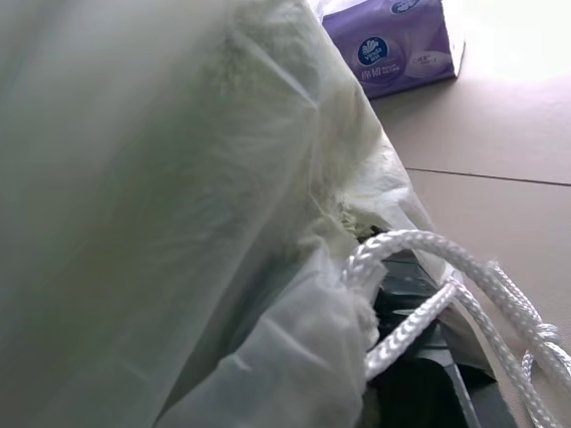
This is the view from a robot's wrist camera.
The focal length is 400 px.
The camera is separated from point (x=88, y=78) by 9.0 centimetres.
The distance from the camera to point (x=32, y=231) is 8.0 centimetres.
Point (x=408, y=63) sits 37.1 centimetres from the camera.
The range from the camera to point (x=48, y=183) is 8.1 centimetres.
From the lens, point (x=59, y=126) is about 8.5 centimetres away.
